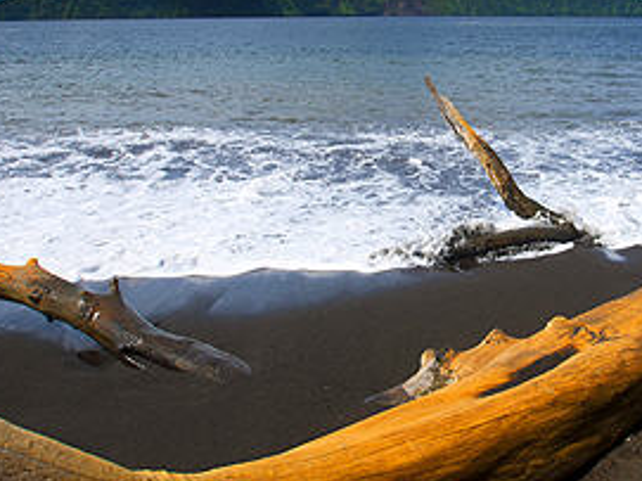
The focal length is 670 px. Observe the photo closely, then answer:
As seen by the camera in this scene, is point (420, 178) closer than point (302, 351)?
No

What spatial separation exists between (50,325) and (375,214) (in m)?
3.24

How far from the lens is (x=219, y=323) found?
4.63m

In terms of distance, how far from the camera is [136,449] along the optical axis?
328 cm

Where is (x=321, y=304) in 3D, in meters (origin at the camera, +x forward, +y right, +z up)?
(4.77, 0.03, -0.43)

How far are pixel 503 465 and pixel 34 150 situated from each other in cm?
1039

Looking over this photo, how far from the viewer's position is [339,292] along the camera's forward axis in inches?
195

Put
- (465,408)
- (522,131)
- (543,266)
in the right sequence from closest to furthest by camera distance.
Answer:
(465,408)
(543,266)
(522,131)

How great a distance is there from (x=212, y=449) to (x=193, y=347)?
0.85m

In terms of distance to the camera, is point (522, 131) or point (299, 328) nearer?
point (299, 328)

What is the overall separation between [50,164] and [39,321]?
5693 millimetres

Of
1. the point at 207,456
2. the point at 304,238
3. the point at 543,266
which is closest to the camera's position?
the point at 207,456

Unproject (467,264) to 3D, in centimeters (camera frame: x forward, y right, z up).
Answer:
(530, 119, -19)

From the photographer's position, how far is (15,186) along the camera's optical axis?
28.7 ft

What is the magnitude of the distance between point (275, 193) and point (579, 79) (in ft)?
57.4

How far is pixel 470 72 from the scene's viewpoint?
2555cm

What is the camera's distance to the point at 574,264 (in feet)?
17.0

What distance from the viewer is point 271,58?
113ft

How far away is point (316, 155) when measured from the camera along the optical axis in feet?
33.3

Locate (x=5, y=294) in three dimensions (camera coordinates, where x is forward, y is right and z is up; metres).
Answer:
(3.83, -1.56, -0.25)

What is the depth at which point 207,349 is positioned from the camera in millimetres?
3976

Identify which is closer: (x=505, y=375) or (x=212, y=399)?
(x=505, y=375)

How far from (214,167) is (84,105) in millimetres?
8635
